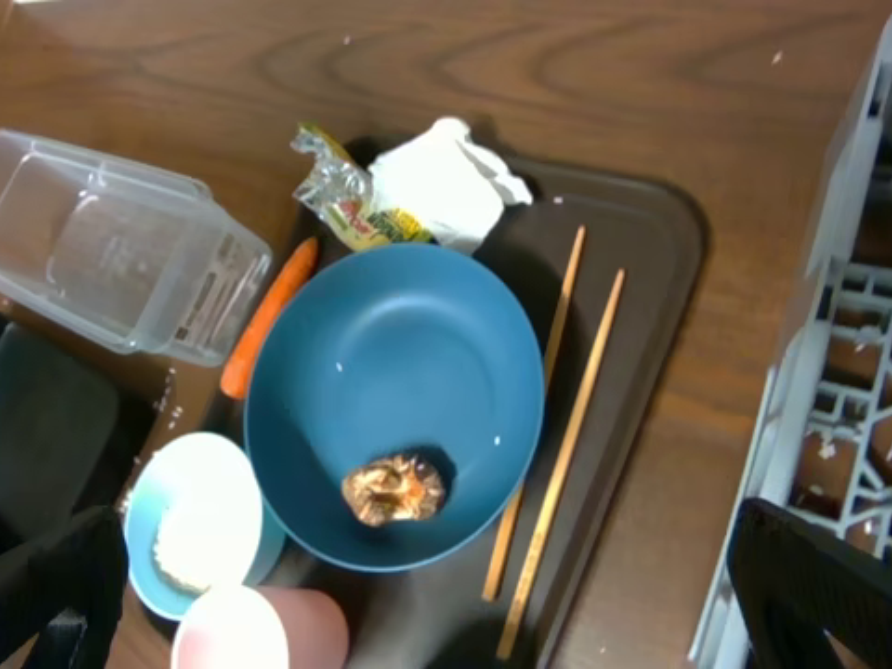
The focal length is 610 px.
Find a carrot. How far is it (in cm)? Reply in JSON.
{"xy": [233, 383], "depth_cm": 45.0}
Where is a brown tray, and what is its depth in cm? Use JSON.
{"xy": [422, 621], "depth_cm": 36.7}
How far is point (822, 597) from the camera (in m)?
0.072
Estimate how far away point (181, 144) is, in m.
0.602
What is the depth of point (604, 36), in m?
0.441
